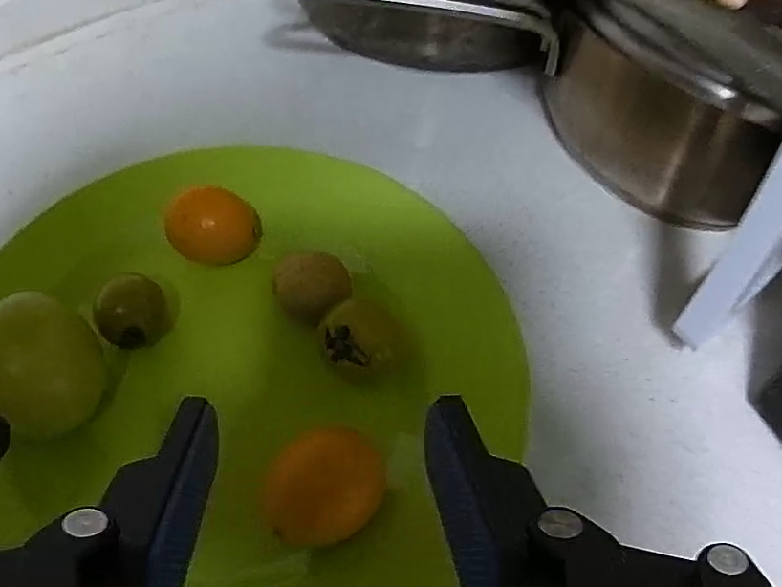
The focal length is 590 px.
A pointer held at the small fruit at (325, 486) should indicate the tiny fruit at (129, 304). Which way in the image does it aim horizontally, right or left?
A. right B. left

B

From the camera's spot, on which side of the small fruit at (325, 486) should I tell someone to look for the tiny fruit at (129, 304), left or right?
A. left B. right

A

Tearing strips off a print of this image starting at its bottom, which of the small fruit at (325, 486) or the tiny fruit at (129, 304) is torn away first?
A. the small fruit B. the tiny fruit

A

